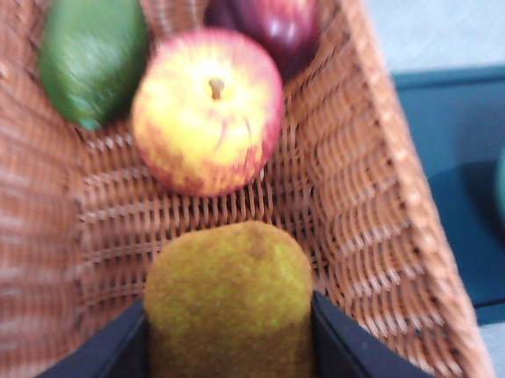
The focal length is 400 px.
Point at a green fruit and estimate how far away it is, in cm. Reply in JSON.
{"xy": [90, 57], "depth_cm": 18.9}
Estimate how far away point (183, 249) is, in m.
0.11
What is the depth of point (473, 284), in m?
0.22
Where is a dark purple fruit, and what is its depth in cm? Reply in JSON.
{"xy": [273, 26], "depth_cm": 19.1}
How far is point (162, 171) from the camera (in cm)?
18.0
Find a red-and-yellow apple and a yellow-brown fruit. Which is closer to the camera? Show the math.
Red-and-yellow apple: at (209, 108), depth: about 16.3 cm
Yellow-brown fruit: at (230, 315), depth: about 9.9 cm
Compare the depths: 9.9 < 16.3
Closer to the camera: yellow-brown fruit
